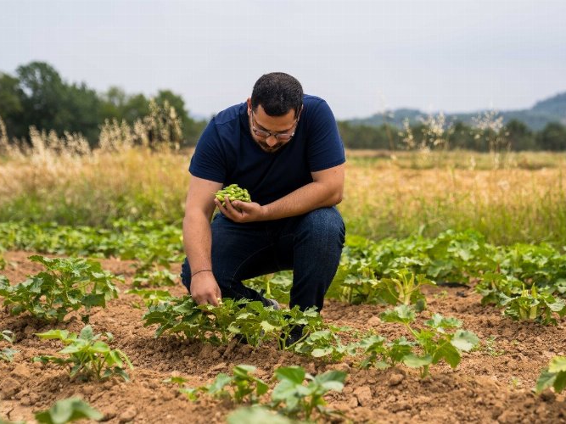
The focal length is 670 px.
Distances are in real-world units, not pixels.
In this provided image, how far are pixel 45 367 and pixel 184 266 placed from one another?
0.92m

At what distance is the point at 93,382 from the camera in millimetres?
2647

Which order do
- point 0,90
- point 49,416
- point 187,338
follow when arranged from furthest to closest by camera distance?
1. point 0,90
2. point 187,338
3. point 49,416

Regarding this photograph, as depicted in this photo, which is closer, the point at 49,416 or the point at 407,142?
the point at 49,416

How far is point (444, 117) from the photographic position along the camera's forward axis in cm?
714

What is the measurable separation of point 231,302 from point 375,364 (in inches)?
27.0

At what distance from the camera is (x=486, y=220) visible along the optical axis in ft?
20.8

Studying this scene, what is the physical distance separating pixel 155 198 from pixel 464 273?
4643 millimetres

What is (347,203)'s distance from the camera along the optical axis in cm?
783

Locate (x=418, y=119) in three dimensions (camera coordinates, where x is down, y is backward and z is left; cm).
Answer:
(-99, -723, -146)

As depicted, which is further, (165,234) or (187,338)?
(165,234)

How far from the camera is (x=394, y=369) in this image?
2685mm

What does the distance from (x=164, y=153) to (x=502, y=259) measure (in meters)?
5.92

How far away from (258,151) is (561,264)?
2.37m

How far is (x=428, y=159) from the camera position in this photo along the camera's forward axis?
7.19m

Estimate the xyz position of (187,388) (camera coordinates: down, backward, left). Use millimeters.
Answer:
(631, -2408, 342)

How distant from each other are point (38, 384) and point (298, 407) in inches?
48.4

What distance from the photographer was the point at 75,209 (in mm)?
8872

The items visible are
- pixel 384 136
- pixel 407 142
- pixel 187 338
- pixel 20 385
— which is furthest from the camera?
pixel 384 136

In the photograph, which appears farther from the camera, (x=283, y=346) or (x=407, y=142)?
(x=407, y=142)

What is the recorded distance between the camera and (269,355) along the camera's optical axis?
119 inches

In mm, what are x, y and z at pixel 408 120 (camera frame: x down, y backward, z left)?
(-1006, -7409, -1385)

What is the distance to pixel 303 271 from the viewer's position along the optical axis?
3.37 meters
